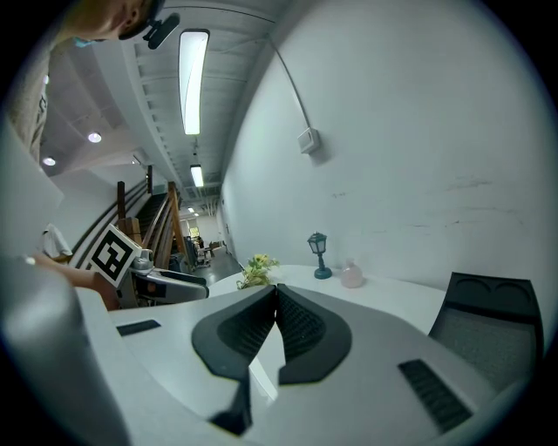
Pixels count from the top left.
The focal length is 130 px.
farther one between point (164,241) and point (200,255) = point (200,255)
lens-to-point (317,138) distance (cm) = 51
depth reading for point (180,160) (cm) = 221
